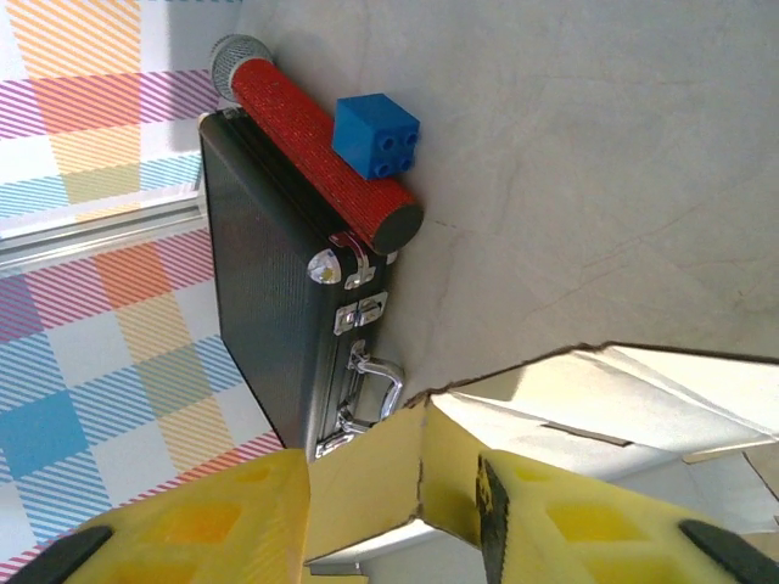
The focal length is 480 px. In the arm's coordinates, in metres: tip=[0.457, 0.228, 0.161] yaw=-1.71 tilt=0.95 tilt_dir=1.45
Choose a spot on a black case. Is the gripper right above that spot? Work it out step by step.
Black case: pixel (272, 222)
Where the gripper would land: (725, 281)
Offset right in the picture ≈ -0.240 m
Offset up in the picture ≈ -0.027 m (as if seen from straight overhead; perspective puts the point's pixel above the landing spot)
Picture right, in the arm's axes = (cos(yaw), sin(yaw)) = (cos(-1.71), sin(-1.71)) = (-0.139, -0.990)
Picture up, in the arm's axes = (-sin(yaw), cos(yaw)) = (0.990, -0.139)
Move = offset right · picture right + offset up · picture up = -0.240 · (-0.139, -0.990) + (-0.027) · (0.990, -0.139) = (0.007, 0.241) m
New position = tip + move = (0.457, 0.228) + (0.007, 0.241) = (0.464, 0.469) m
Length of the move = √(0.007² + 0.241²) = 0.241 m
Lined up (within 0.02 m)? 0.241 ≥ 0.02, so no
